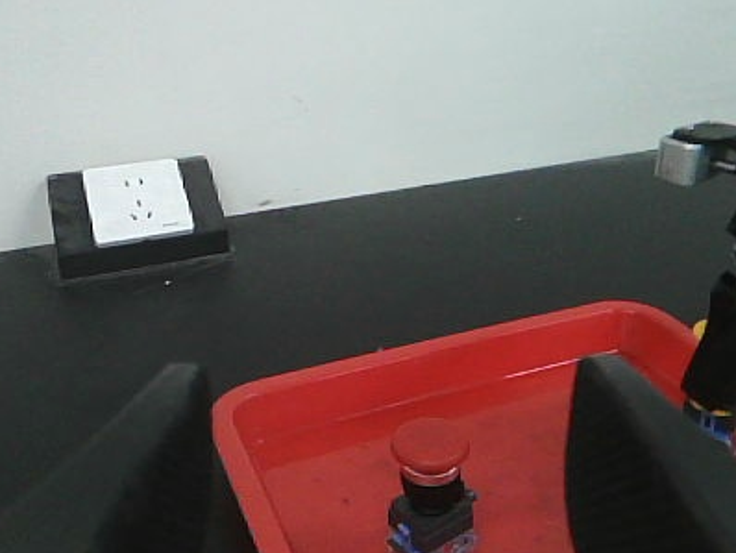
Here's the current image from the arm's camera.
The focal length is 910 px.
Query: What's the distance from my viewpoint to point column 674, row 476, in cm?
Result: That's 8.9cm.
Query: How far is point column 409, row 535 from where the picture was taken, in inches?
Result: I'd say 18.0in.
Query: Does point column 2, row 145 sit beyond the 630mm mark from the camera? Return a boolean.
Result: true
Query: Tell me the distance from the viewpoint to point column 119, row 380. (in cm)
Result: Somewhere near 66.2cm.
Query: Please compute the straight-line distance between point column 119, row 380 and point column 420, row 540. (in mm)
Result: ~295mm
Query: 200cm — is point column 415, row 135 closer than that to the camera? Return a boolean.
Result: true
